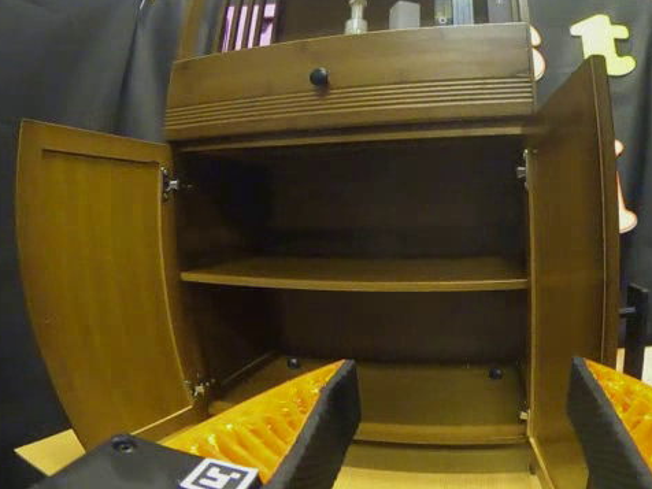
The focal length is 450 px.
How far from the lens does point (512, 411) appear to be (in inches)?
25.19

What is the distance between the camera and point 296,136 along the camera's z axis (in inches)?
23.05

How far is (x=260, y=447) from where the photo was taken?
105 mm

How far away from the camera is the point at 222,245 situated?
0.814 meters

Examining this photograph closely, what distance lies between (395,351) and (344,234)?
1.033ft

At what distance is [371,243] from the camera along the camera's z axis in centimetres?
93.1

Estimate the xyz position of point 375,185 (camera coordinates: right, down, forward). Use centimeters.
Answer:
(10.4, -13.9, 91.4)

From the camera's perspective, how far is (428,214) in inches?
34.84

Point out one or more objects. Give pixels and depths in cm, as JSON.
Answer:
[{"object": "single dark knob", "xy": [319, 78], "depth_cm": 54.8}]

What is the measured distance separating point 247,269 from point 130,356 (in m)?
0.255

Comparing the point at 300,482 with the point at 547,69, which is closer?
the point at 300,482

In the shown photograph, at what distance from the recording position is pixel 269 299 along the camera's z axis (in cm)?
100.2

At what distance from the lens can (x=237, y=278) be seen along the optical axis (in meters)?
0.646

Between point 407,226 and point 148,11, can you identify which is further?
point 148,11

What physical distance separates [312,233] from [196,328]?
36.5cm

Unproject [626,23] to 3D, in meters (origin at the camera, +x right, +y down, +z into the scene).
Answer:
(0.931, -0.807, 1.003)

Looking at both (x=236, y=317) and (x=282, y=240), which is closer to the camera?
(x=236, y=317)

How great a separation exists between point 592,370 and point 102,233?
1.891ft
